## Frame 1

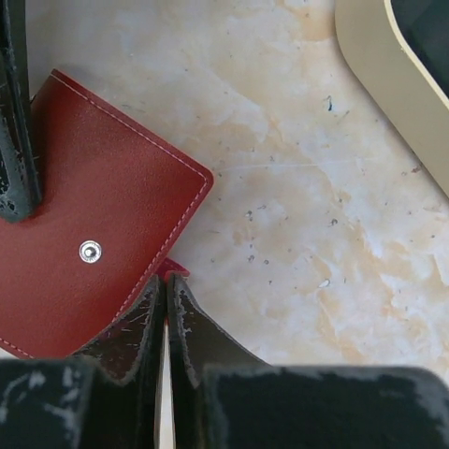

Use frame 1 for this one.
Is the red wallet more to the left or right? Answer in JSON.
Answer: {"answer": "left"}
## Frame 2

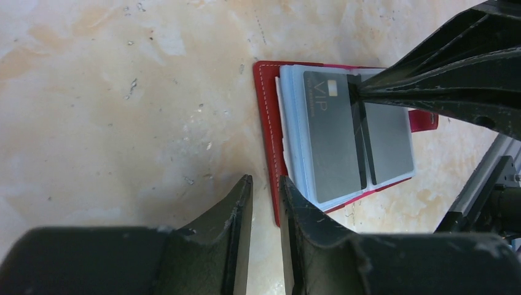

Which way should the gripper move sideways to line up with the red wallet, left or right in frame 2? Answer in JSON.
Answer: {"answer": "right"}
